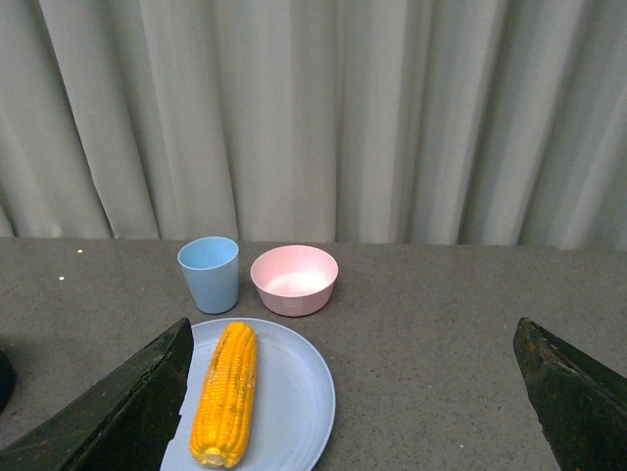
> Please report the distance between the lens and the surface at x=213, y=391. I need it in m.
0.355 m.
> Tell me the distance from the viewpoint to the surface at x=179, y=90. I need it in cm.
55.0 cm.
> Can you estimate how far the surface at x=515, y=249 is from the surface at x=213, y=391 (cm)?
54.5 cm.
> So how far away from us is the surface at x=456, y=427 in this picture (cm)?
37.7 cm.
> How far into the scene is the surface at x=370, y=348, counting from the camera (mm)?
467 mm.
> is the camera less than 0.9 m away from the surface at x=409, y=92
Yes.
